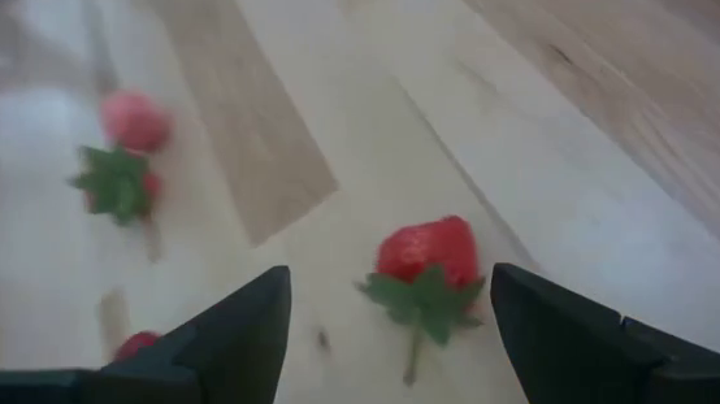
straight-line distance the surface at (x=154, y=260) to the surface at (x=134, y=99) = 3.2 inches
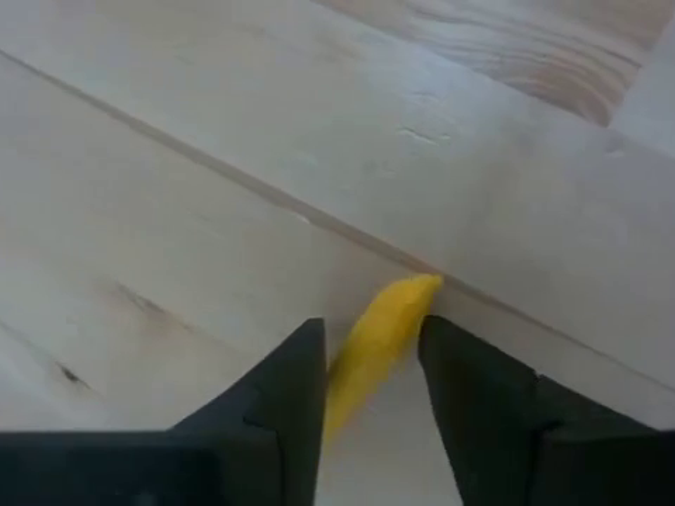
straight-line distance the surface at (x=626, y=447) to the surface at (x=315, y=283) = 3.0 inches
